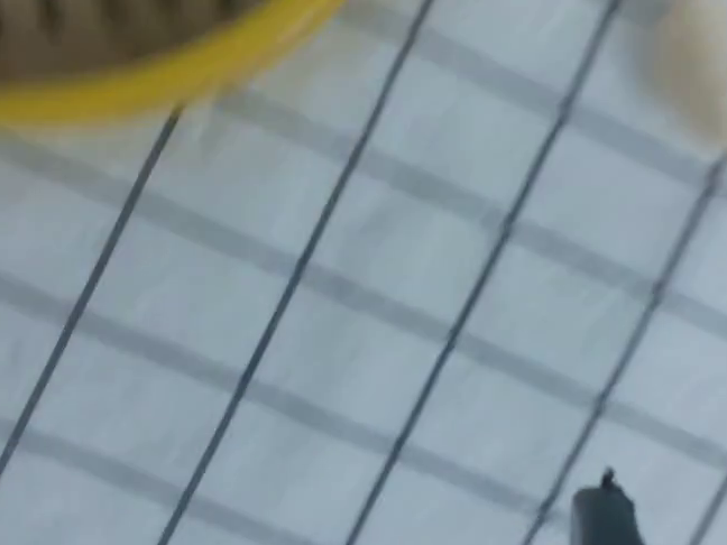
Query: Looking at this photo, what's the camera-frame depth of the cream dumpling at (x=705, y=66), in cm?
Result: Estimated at 29 cm.
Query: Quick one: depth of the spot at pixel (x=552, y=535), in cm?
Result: Maybe 30 cm.
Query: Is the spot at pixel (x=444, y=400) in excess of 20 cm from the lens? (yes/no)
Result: yes
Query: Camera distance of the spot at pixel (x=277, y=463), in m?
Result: Estimated at 0.29 m.
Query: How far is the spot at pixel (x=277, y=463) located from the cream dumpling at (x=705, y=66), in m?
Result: ~0.17 m
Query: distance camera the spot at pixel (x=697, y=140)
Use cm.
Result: Approximately 29 cm.
